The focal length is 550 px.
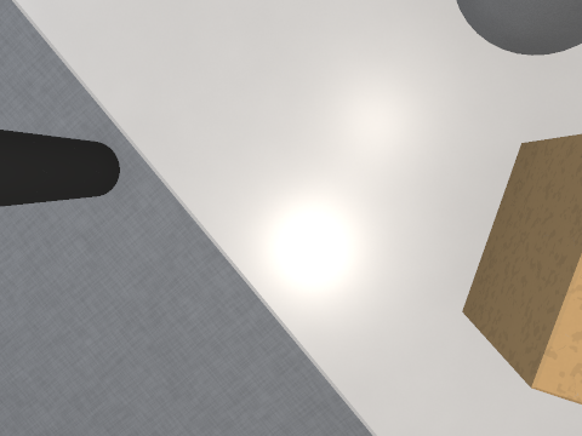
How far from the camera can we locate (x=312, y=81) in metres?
0.228

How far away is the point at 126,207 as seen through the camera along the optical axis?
2.864 feet

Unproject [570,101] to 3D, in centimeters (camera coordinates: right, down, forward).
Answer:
(11.0, -4.6, 22.1)

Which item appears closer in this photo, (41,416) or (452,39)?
(452,39)

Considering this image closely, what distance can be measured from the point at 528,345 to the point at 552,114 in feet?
0.346

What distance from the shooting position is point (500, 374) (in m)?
0.232

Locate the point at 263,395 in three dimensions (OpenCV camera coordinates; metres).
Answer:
(-0.045, 0.287, 0.881)

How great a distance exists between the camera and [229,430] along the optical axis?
0.891m

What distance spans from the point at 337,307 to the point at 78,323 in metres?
0.774

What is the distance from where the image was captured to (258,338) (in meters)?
0.874

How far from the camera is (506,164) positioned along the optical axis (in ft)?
0.736

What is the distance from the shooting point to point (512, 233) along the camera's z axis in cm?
20.1

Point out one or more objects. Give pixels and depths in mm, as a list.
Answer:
- box (574, 271): 147 mm

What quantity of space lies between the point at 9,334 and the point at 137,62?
837 mm

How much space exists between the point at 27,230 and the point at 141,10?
0.767 m

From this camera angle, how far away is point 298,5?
22.6 centimetres

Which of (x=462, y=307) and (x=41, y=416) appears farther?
(x=41, y=416)
